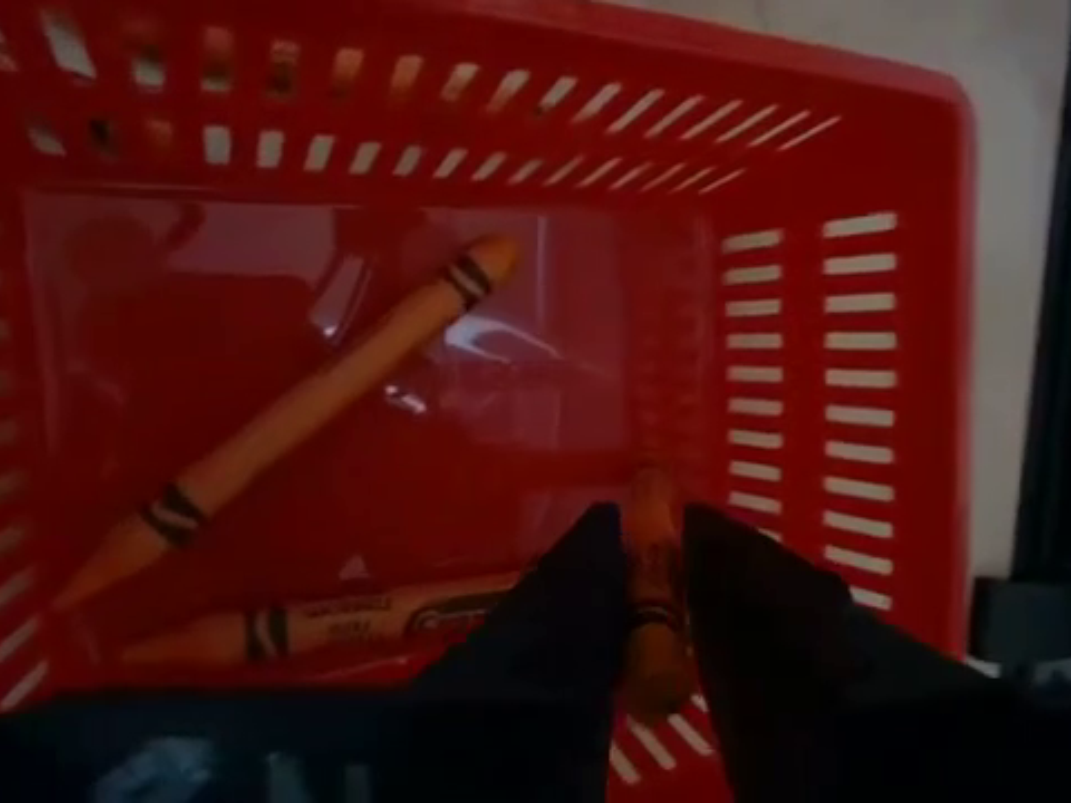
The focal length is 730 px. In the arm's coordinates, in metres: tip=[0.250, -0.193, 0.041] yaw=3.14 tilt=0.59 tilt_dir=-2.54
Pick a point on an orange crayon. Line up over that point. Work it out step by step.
Orange crayon: at (652, 547)
Where the gripper would land: (536, 494)
Gap right in the picture ≈ -0.007 m (measured in the arm's xy plane; from this camera angle, the point appears right of the landing spot)
Gap up in the picture ≈ 0.001 m
Picture right, in the arm's axes = (cos(yaw), sin(yaw)) = (cos(3.14), sin(3.14)) = (-1.000, 0.002)
Picture up, in the arm's axes = (-sin(yaw), cos(yaw)) = (-0.002, -1.000)
Move = gap right × picture right + gap up × picture up = -0.007 × (-1.000, 0.002) + 0.001 × (-0.002, -1.000) = (0.007, -0.001) m
New position = tip + move = (0.250, -0.193) + (0.007, -0.001) = (0.257, -0.194) m
Length of the move = √(0.007² + (-0.001)²) = 0.007 m
Lined up before the move (within 0.02 m)? 0.007 < 0.02, so yes
